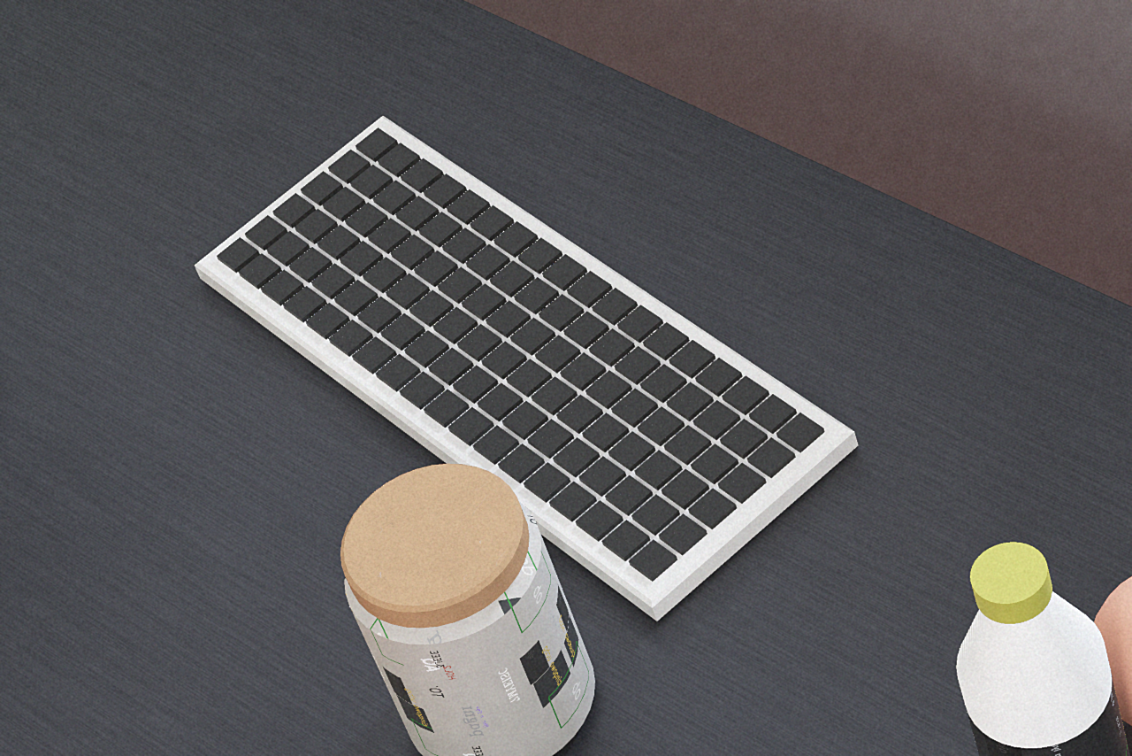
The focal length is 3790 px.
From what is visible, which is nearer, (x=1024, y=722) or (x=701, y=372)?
(x=1024, y=722)

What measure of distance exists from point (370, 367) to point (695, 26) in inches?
27.06

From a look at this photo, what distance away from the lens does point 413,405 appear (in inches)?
72.22

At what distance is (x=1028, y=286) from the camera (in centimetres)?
180.8

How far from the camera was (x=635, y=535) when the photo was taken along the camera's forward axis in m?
1.742

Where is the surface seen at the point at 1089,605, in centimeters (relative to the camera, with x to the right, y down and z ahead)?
(23.1, 10.1, 167.4)

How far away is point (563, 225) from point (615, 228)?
0.028 m

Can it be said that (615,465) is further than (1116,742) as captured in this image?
Yes

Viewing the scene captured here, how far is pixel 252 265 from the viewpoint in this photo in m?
1.922

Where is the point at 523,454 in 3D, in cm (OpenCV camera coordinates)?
(-2.0, 3.6, 179.2)

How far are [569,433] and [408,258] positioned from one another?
0.157 m

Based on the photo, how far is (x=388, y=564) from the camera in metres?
1.621

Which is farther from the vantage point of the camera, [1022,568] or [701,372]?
[701,372]

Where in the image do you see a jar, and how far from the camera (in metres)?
[466, 615], 1.607 metres

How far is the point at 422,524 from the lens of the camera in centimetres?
163.2

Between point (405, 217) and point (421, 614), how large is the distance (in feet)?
1.194

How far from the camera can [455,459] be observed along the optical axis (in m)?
1.806

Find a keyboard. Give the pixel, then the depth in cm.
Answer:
(528, 364), 183.0 cm

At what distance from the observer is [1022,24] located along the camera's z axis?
2.206 metres
